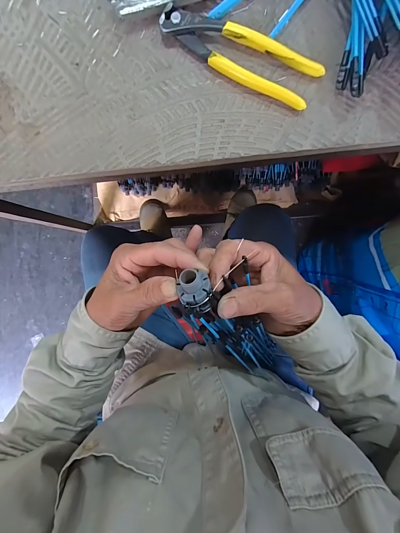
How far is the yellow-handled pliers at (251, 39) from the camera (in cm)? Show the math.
Edge pixels: (159, 23), (305, 102)
Physical size across the view ≈ 16.5 cm
Size in pixels = √((305 - 159)² + (102 - 23)²) = 166 px
Focal length ≈ 270 px
Distance from the camera = focal length · physical size / size in pixels = 270 · 16.5 / 166 = 26.8 cm
